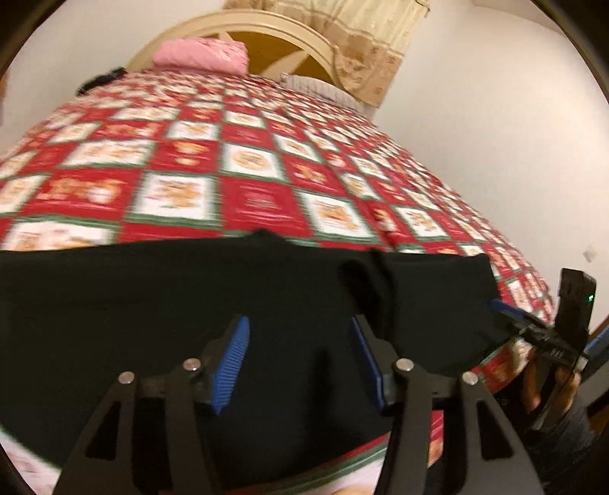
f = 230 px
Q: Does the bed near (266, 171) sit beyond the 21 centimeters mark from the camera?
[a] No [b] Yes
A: [b] Yes
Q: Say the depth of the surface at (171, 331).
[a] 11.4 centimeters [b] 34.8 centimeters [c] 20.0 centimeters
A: [a] 11.4 centimeters
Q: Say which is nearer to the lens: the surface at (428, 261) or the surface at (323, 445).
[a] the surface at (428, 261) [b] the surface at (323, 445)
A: [b] the surface at (323, 445)
